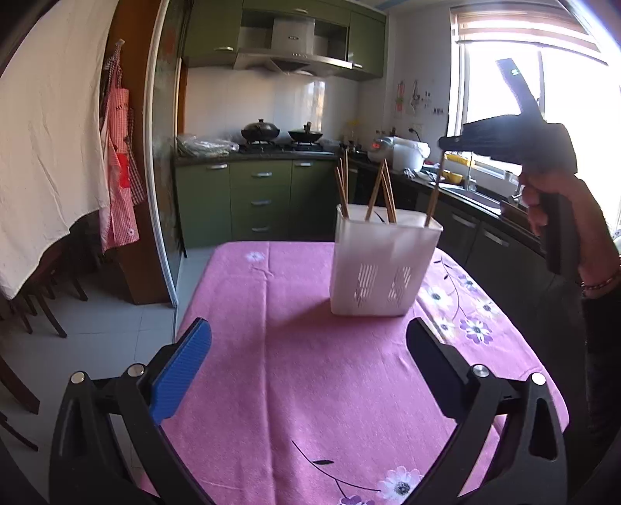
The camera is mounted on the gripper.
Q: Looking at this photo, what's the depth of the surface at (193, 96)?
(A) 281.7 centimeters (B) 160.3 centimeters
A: (B)
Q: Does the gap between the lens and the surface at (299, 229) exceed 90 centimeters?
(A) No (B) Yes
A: (B)
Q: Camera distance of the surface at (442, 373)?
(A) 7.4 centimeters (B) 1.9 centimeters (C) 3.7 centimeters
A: (A)
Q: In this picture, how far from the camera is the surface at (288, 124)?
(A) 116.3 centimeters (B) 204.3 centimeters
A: (B)
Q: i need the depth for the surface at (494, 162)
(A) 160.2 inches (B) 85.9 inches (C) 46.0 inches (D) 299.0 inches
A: (C)
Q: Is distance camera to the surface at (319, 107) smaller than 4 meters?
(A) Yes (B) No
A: (A)
